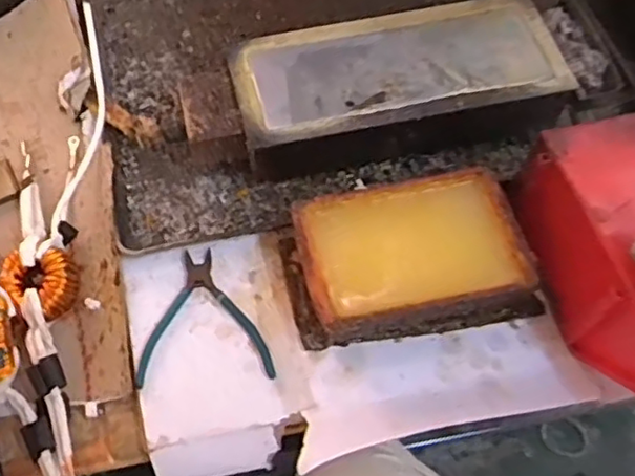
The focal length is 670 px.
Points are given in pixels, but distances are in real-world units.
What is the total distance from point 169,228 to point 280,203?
12.1cm

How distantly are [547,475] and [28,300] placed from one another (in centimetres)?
119.7

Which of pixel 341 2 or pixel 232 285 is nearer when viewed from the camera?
pixel 232 285

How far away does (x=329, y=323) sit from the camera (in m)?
0.59

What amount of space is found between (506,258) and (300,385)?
22.3 cm

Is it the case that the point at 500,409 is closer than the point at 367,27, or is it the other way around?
the point at 500,409

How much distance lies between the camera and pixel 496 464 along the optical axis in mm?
1428

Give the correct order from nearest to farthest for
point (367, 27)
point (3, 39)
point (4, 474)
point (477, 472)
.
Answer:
1. point (4, 474)
2. point (367, 27)
3. point (3, 39)
4. point (477, 472)

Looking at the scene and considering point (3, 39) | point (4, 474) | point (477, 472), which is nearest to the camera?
point (4, 474)

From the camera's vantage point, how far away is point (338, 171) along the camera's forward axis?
0.73 metres

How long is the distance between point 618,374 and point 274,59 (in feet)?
1.43

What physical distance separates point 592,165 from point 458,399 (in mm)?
243

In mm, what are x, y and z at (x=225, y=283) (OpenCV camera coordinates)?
(-94, 46, 666)

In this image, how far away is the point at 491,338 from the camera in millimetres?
660

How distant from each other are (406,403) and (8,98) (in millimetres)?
581

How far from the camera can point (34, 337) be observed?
2.048ft

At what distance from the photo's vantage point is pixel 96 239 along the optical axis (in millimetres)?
681

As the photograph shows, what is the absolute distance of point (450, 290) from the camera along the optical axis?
0.64 meters

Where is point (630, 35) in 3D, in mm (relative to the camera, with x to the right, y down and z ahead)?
(392, -258, 875)

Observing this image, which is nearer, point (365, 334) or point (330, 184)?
point (365, 334)

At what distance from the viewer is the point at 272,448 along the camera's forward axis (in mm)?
618

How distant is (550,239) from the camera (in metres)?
0.63

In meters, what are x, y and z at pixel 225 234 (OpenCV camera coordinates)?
(-0.098, -0.004, 0.690)
